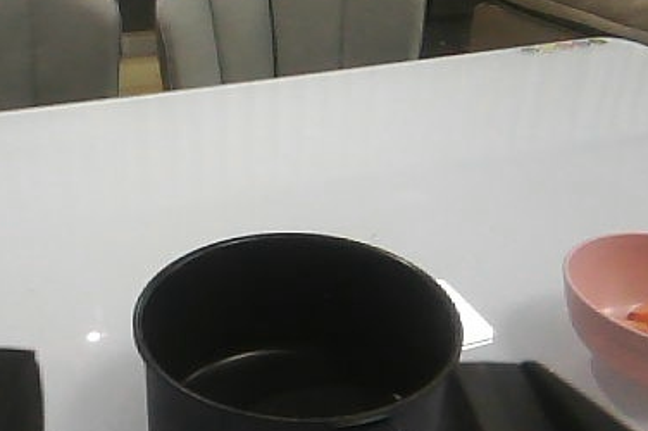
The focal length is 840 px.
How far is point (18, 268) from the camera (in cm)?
64.6
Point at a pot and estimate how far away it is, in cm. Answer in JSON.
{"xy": [297, 352], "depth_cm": 53.7}
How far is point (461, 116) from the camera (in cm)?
92.2
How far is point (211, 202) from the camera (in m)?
0.742
